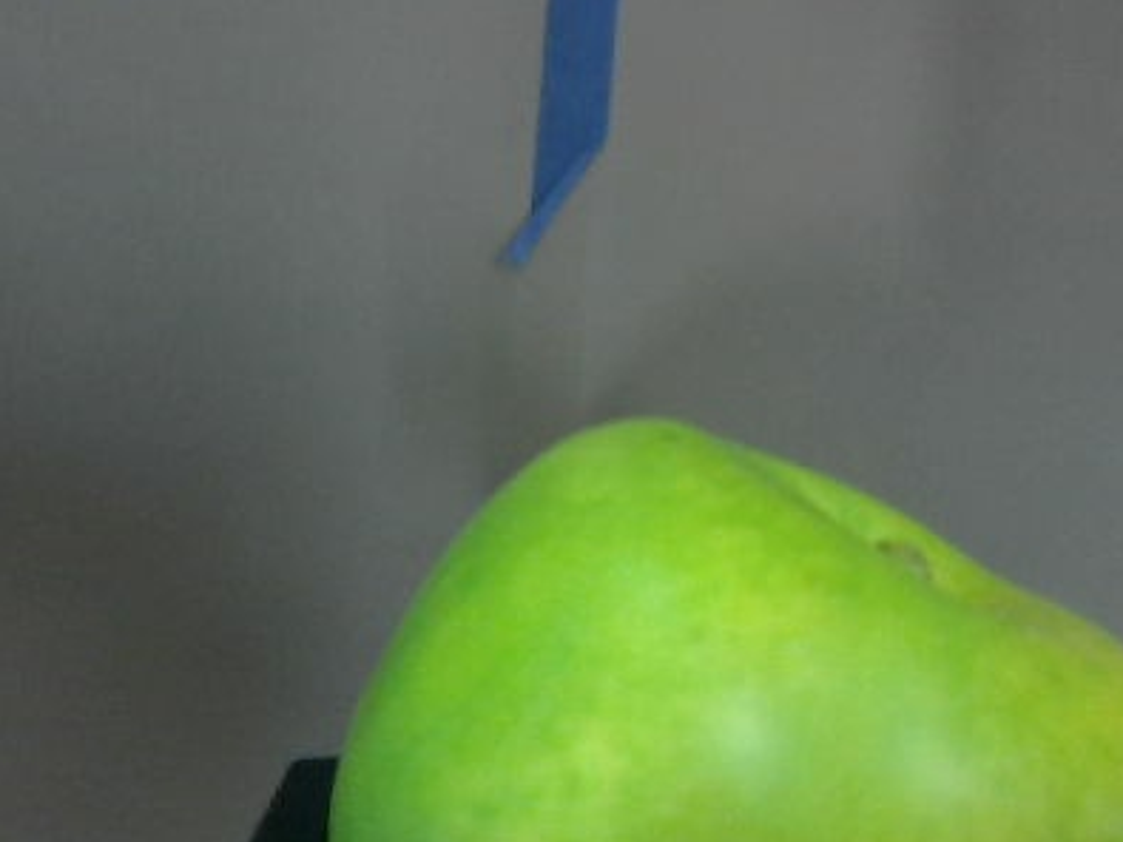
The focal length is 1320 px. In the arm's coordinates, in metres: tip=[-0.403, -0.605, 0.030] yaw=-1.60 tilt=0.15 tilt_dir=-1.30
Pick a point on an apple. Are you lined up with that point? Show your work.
Apple: pixel (703, 726)
Going straight down, the gripper lands at: (741, 785)
Error right in the picture ≈ -0.011 m
Error up in the picture ≈ 0.021 m
Picture right, in the arm's axes = (cos(yaw), sin(yaw)) = (cos(-1.60), sin(-1.60)) = (-0.029, -1.000)
Picture up, in the arm's axes = (-sin(yaw), cos(yaw)) = (1.000, -0.029)
Move = error right × picture right + error up × picture up = -0.011 × (-0.029, -1.000) + 0.021 × (1.000, -0.029) = (0.021, 0.010) m
Target = tip + move = (-0.403, -0.605) + (0.021, 0.010) = (-0.382, -0.595) m
Length of the move = √(0.021² + 0.010²) = 0.023 m
Lined up (within 0.02 m)? 0.023 ≥ 0.02, so no
